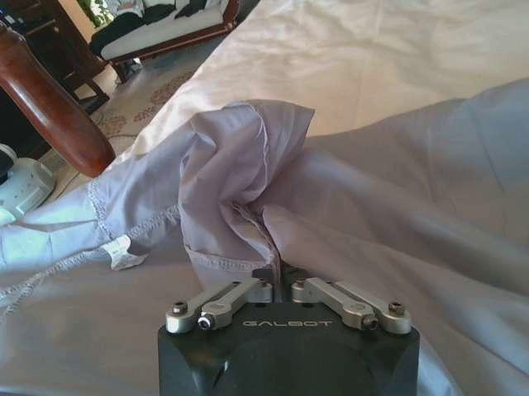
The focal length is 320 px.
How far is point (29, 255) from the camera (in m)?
0.301
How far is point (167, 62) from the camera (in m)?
3.570
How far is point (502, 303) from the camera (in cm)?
16.8
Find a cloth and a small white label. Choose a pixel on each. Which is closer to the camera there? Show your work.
Cloth: pixel (402, 206), depth ≈ 22.8 cm
Small white label: pixel (121, 259), depth ≈ 28.2 cm
Compare the depths: 22.8 < 28.2
Answer: cloth
